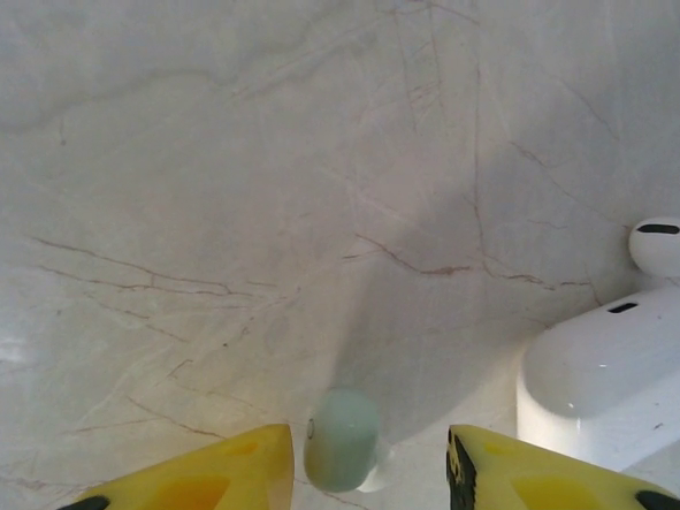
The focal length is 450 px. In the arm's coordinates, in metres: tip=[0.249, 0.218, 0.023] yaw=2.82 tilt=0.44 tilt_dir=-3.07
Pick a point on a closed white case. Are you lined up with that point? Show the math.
Closed white case: pixel (621, 374)
Spot straight below the gripper: (366, 443)
Error right in the picture: about 0.061 m
Error up in the picture: about 0.008 m
Picture right, in the arm's axes = (cos(yaw), sin(yaw)) = (cos(2.82), sin(2.82)) = (-0.949, 0.316)
Picture up, in the arm's axes = (-sin(yaw), cos(yaw)) = (-0.316, -0.949)
Move = error right * picture right + error up * picture up = 0.061 * (-0.949, 0.316) + 0.008 * (-0.316, -0.949) = (-0.060, 0.012) m
Goal = tip + move = (0.249, 0.218) + (-0.060, 0.012) = (0.189, 0.230) m
Length of the move = sqrt((-0.060)^2 + 0.012^2) = 0.061 m
Lined up (within 0.02 m)? 0.061 >= 0.02, so no
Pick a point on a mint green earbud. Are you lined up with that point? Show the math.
Mint green earbud: pixel (343, 441)
Spot straight below the gripper: (366, 443)
Error right in the picture: about -0.005 m
Error up in the picture: about 0.002 m
Picture right, in the arm's axes = (cos(yaw), sin(yaw)) = (cos(2.82), sin(2.82)) = (-0.949, 0.316)
Picture up, in the arm's axes = (-sin(yaw), cos(yaw)) = (-0.316, -0.949)
Move = error right * picture right + error up * picture up = -0.005 * (-0.949, 0.316) + 0.002 * (-0.316, -0.949) = (0.004, -0.003) m
Goal = tip + move = (0.249, 0.218) + (0.004, -0.003) = (0.253, 0.215) m
Length of the move = sqrt(0.004^2 + (-0.003)^2) = 0.005 m
Lined up (within 0.02 m)? 0.005 < 0.02, so yes
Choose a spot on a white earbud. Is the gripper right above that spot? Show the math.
White earbud: pixel (679, 245)
Spot straight below the gripper: (366, 443)
Error right in the picture: about 0.081 m
Error up in the picture: about 0.035 m
Picture right, in the arm's axes = (cos(yaw), sin(yaw)) = (cos(2.82), sin(2.82)) = (-0.949, 0.316)
Picture up, in the arm's axes = (-sin(yaw), cos(yaw)) = (-0.316, -0.949)
Move = error right * picture right + error up * picture up = 0.081 * (-0.949, 0.316) + 0.035 * (-0.316, -0.949) = (-0.088, -0.008) m
Goal = tip + move = (0.249, 0.218) + (-0.088, -0.008) = (0.161, 0.210) m
Length of the move = sqrt((-0.088)^2 + (-0.008)^2) = 0.088 m
Lined up (within 0.02 m)? 0.088 >= 0.02, so no
